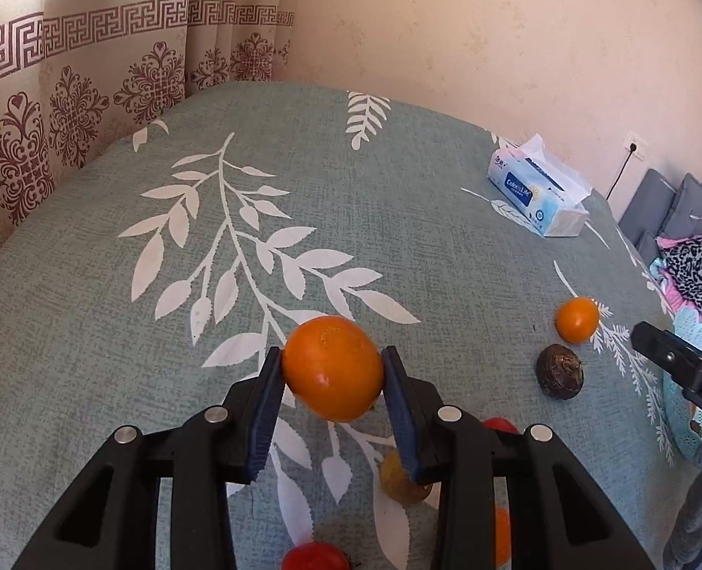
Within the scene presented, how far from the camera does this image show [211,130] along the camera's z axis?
0.987ft

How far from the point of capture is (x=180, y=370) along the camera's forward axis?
13.6 centimetres

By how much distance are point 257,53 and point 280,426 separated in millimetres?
726

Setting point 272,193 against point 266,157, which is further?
point 266,157

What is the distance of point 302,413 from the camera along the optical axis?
14.0 cm

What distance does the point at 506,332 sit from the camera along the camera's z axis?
0.203 m

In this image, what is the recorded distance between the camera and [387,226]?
0.810 feet

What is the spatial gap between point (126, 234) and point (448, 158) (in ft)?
1.204

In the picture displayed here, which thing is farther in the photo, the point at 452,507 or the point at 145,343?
the point at 145,343

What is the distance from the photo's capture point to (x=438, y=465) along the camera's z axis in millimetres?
63

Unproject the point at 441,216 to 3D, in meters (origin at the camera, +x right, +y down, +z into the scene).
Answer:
(0.083, -0.062, 0.274)

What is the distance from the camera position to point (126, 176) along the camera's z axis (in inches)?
8.27

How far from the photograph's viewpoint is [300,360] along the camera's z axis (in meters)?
0.102

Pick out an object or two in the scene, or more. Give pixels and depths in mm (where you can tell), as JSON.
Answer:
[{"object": "red fruit", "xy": [316, 568]}, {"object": "yellowish fruit", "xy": [400, 483], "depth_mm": 111}, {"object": "dark brown round fruit", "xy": [560, 372], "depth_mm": 167}, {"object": "green leaf-print tablecloth", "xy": [184, 346], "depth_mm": 145}]

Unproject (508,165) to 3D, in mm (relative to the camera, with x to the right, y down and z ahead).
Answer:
(196, -144, 331)

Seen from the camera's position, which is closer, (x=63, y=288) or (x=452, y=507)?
(x=452, y=507)

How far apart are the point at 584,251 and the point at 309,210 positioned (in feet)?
1.108

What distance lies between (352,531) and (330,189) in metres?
0.249
